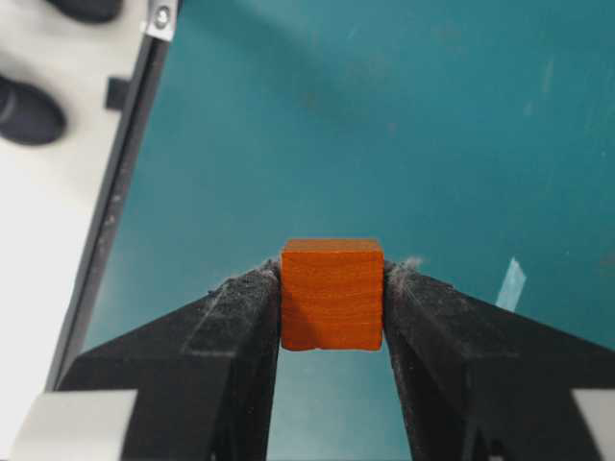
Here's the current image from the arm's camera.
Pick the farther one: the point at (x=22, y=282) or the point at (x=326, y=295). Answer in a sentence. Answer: In this photo, of the point at (x=22, y=282) and the point at (x=326, y=295), the more distant one is the point at (x=22, y=282).
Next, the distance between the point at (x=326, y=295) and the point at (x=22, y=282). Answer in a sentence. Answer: The segment joining the point at (x=326, y=295) and the point at (x=22, y=282) has a length of 12.1 in.
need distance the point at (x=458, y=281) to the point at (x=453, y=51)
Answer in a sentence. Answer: The vector from the point at (x=458, y=281) to the point at (x=453, y=51) has a length of 5.2 in.
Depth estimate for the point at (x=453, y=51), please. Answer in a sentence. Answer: The point at (x=453, y=51) sits 13.7 in from the camera.
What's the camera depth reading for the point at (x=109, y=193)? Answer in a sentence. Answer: Along the camera's viewing axis, the point at (x=109, y=193) is 14.6 in out.
